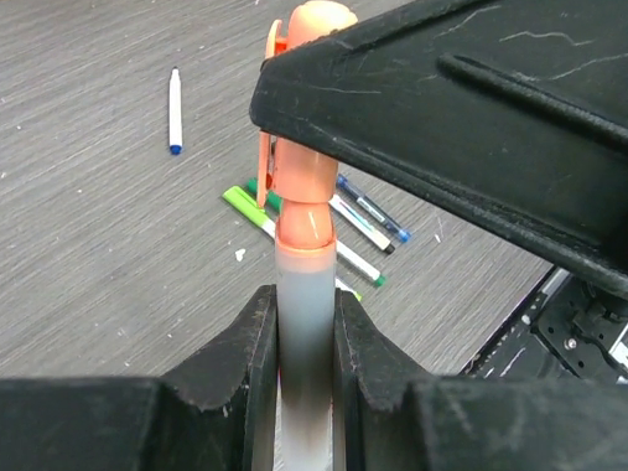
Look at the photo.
If I'm looking through this camera, how far away is the pale grey-barrelled pen near [306, 355]? A rough figure will do. 0.12 meters
What's the camera depth reading for the table near [36, 229]? A rough figure will do. 0.35 meters
If you measured from the camera, would the orange pen cap near [306, 174] or the point at [35, 373] be closer? the orange pen cap near [306, 174]
In this photo, does the point at [128, 146] lie less than 0.2 meters from the point the shot was taken from? True or false? false
Compare the depth of the point at [627, 89] and the point at [392, 285]; which is closer to the camera? the point at [627, 89]
depth of the point at [81, 32]
A rough figure will do. 0.42 meters
What's the camera's distance to the point at [223, 41]? A rough figure will do. 0.46 meters
